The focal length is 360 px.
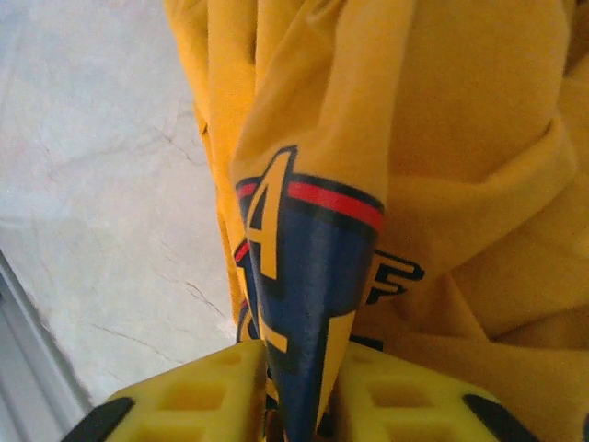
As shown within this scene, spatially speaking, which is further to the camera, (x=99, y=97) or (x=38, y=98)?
(x=38, y=98)

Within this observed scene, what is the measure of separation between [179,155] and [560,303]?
20.5 cm

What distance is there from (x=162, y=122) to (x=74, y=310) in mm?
135

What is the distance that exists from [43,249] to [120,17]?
7.68 inches

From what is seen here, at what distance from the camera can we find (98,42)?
300 millimetres

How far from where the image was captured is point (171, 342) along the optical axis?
0.193 m

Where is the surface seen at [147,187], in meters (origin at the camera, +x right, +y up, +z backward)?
(-0.091, 0.022, -0.231)

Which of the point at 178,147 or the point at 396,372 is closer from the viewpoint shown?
the point at 396,372

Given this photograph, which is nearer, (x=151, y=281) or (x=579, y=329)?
(x=579, y=329)

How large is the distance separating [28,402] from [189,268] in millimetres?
143

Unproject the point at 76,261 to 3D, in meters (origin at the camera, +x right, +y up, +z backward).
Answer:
(-0.144, -0.026, -0.242)

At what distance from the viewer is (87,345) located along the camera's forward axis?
0.218 metres

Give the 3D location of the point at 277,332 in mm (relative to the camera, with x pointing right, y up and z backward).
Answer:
(-2, -20, -64)

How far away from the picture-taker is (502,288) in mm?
126

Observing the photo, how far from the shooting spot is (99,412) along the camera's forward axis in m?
0.059

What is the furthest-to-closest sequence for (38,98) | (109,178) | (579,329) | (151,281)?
(38,98)
(109,178)
(151,281)
(579,329)

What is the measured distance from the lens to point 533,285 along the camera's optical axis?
0.407 ft

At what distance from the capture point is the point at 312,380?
0.062m

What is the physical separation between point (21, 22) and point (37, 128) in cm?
15.3

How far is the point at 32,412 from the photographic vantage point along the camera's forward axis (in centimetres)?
22.2

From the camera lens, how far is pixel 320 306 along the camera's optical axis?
0.060 metres

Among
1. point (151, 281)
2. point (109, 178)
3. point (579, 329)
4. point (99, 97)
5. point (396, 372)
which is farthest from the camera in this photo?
point (99, 97)

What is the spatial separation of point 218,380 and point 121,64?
284 millimetres
